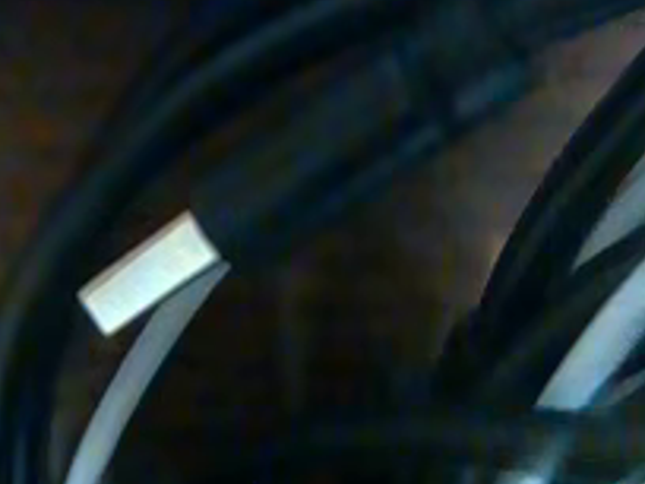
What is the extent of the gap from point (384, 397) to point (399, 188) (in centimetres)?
2.0

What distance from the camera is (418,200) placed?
91 mm

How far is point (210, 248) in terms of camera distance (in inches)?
3.26

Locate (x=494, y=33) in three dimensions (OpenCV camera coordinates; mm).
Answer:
(13, -16, 81)

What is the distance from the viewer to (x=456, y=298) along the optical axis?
9.5 centimetres

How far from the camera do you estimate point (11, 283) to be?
8.5cm

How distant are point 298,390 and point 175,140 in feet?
0.087

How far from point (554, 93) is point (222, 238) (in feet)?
0.103

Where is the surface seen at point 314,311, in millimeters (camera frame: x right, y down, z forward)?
(-1, 6, 92)

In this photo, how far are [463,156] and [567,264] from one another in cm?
1.2

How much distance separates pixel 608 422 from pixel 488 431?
0.010 meters

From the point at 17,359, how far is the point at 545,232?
4.6cm

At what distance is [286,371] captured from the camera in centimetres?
9.3

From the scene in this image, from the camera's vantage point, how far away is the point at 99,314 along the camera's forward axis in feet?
0.275

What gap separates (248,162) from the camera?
0.270 ft

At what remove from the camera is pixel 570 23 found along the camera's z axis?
0.083 metres

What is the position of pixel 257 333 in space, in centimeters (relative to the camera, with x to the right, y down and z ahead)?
(-0.6, 0.8, 9.1)

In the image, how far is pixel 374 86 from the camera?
8.0cm
